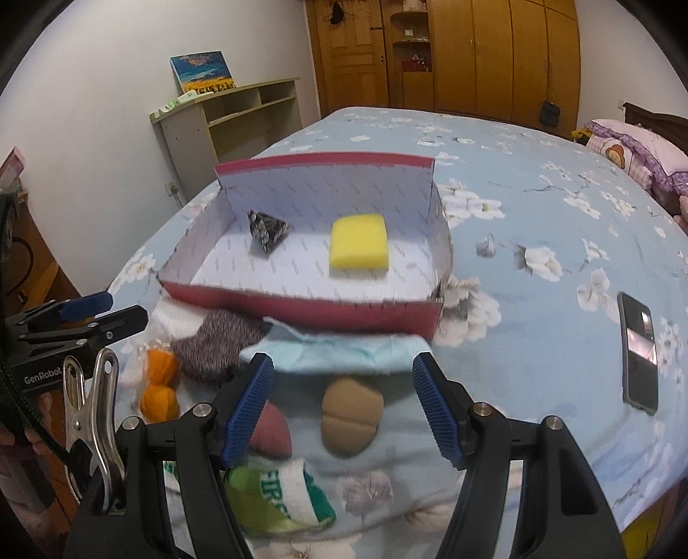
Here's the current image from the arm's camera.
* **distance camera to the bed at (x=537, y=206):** 14 inches
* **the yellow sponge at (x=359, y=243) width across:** 2 inches
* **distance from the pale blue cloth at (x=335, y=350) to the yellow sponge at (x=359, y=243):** 5 inches
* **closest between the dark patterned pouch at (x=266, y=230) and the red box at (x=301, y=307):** the red box
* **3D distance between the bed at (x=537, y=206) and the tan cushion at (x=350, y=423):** 17 inches
